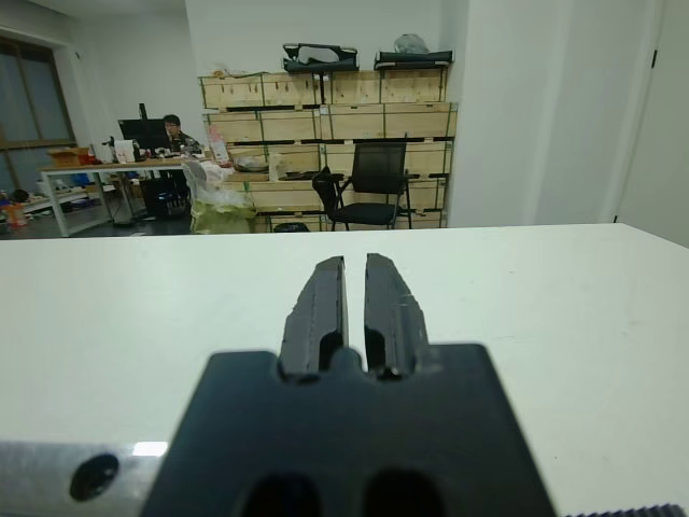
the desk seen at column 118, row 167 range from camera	285 centimetres.
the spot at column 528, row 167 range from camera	233 centimetres.
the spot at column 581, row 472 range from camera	18 centimetres.
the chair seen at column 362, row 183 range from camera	249 centimetres.
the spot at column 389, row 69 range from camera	266 centimetres.
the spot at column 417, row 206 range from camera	273 centimetres.
